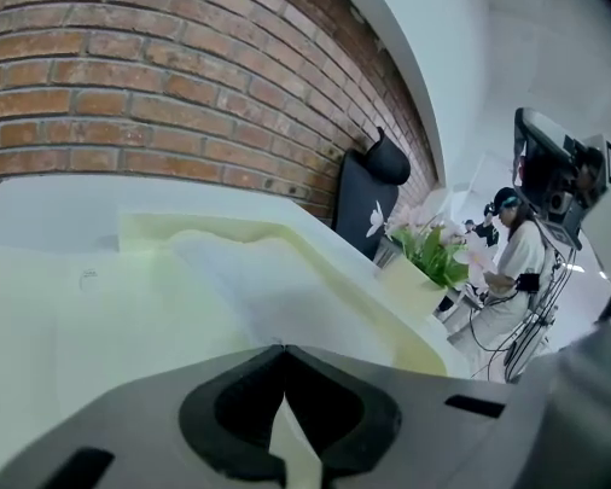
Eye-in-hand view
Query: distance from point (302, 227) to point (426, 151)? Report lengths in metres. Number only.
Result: 1.427
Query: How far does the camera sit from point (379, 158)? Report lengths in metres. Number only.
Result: 0.666
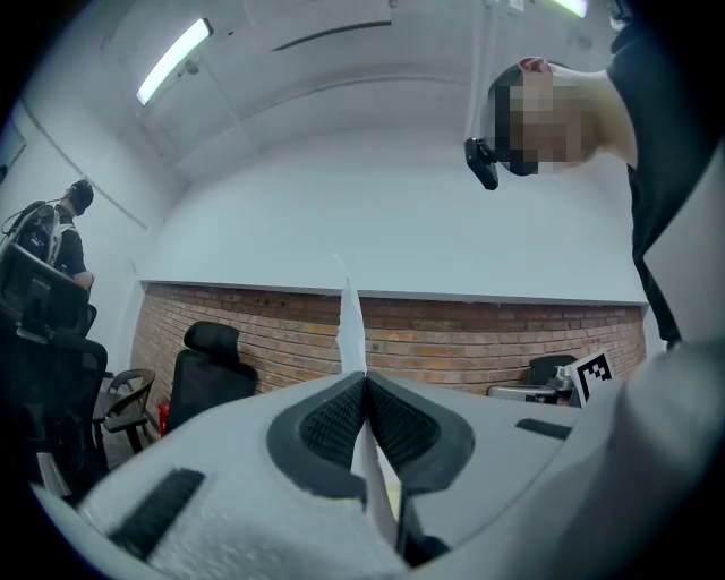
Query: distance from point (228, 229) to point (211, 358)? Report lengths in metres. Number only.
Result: 0.955
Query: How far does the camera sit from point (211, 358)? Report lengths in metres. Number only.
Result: 0.733
